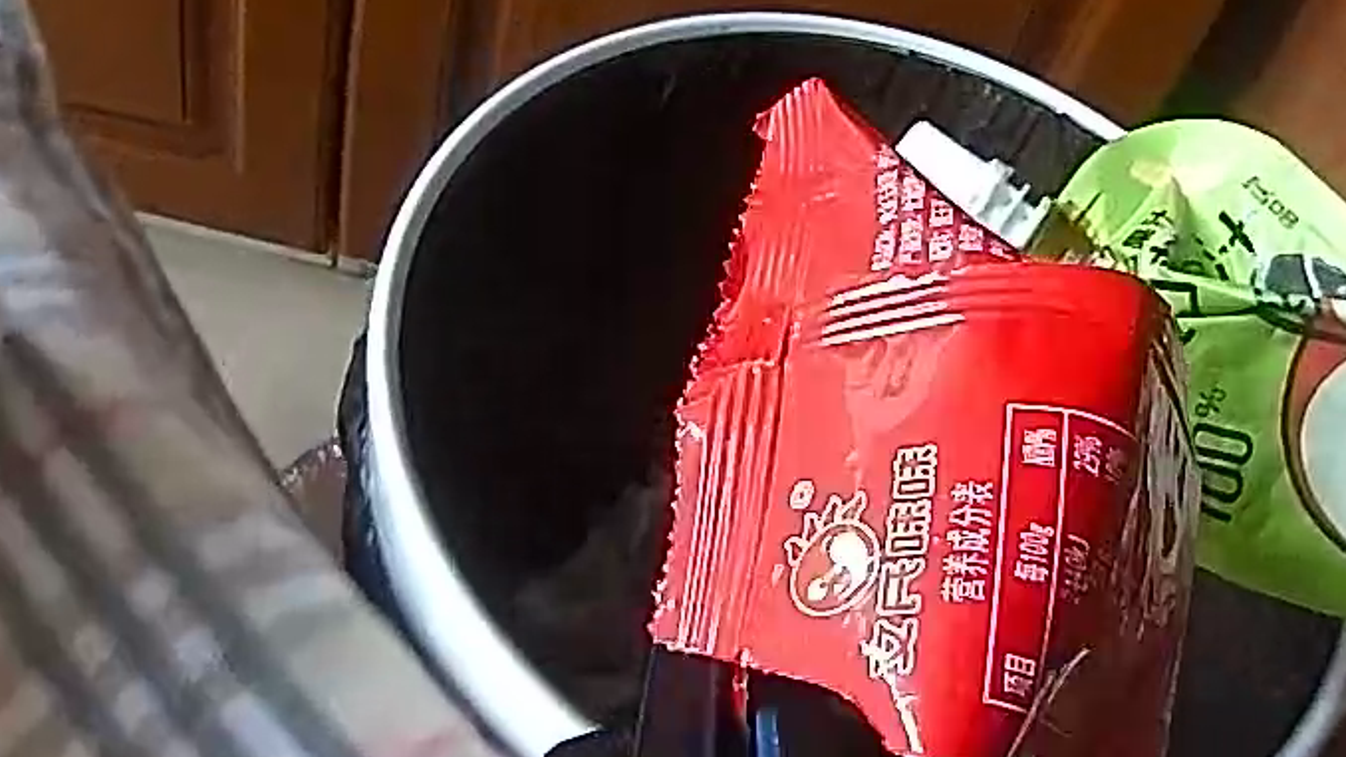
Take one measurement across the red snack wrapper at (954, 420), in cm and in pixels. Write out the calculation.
Physical span ≈ 4.3 cm
Opposite edges: (884, 742), (995, 239)
Span in pixels = √((995 - 884)² + (742 - 239)²) = 515 px
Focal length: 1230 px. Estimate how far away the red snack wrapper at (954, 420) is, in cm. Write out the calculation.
Distance from the camera = focal length · physical span / span in pixels = 1230 · 4.3 / 515 = 10.3 cm
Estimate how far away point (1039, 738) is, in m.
0.091
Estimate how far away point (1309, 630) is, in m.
0.222
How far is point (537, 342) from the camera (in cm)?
29.0
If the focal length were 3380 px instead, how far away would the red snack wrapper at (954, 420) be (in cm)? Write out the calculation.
Distance from the camera = focal length · physical span / span in pixels = 3380 · 4.3 / 515 = 28.2 cm
